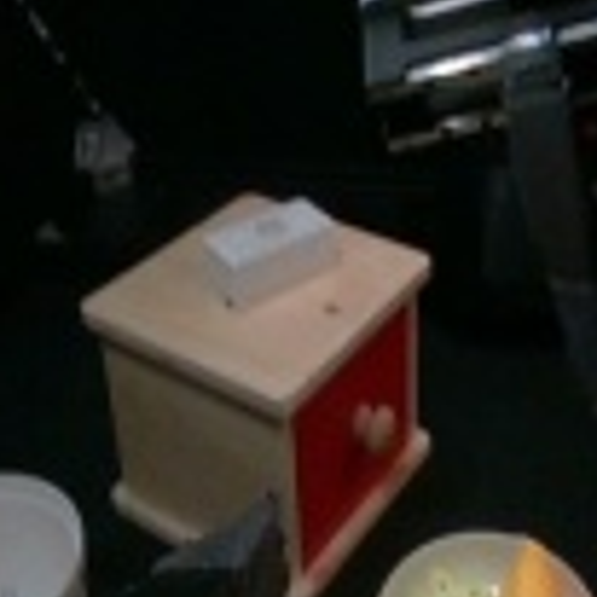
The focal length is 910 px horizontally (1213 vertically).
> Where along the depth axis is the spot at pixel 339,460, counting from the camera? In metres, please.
Close to 0.47 m.
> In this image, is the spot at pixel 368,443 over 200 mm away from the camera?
Yes
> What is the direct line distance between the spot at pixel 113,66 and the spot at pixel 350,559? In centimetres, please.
Approximately 48 cm.
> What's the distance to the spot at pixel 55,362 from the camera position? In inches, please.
Close to 25 in.
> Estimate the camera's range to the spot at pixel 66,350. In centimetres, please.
About 65 cm.
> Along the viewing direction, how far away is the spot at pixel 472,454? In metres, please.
Roughly 0.53 m from the viewpoint.
